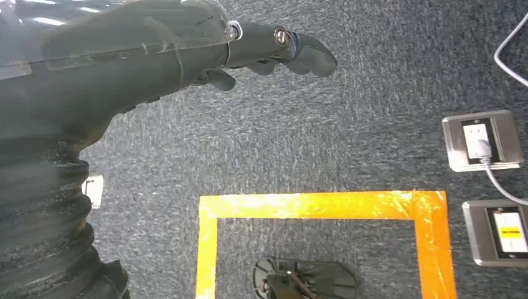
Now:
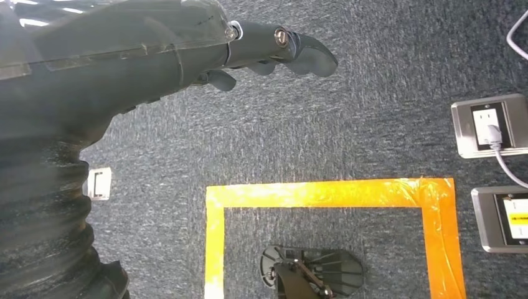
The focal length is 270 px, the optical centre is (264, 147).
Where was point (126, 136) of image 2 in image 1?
[120, 144]
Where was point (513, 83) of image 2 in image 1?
[501, 100]
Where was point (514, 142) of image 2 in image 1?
[503, 157]
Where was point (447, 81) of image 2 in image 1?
[439, 97]
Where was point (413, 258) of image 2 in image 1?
[406, 271]
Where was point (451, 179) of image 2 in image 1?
[443, 192]
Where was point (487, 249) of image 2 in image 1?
[479, 262]
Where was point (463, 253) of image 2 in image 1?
[455, 266]
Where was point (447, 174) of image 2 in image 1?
[439, 187]
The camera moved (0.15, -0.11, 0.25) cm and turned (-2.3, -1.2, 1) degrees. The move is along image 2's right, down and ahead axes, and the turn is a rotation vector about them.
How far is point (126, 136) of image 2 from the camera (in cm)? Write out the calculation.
Match in image 1: (120, 144)
Lens distortion: small
Without the rotation = (120, 144) rotated by (2.3, 1.2, -1) degrees = (127, 136)
Disparity in x = 127 - 126 = 1 px, too small to triangulate
Depth ≈ 97.8 cm
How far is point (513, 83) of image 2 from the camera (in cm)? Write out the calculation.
Match in image 1: (501, 100)
Lens distortion: small
Without the rotation = (501, 100) rotated by (2.3, 1.2, -1) degrees = (512, 83)
Disparity in x = 512 - 513 = -1 px, too small to triangulate
Depth ≈ 53.7 cm
